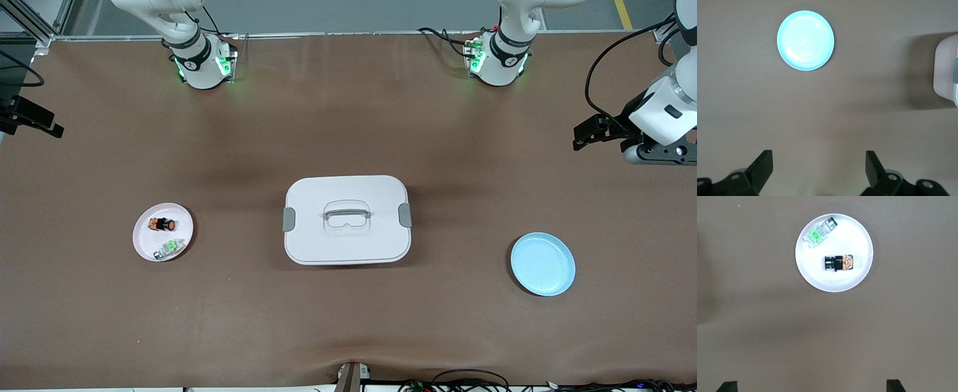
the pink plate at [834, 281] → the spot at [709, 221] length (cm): 33.9
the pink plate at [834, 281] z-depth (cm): 62.2
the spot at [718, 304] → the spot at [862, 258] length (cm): 38.6
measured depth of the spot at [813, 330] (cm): 65.2
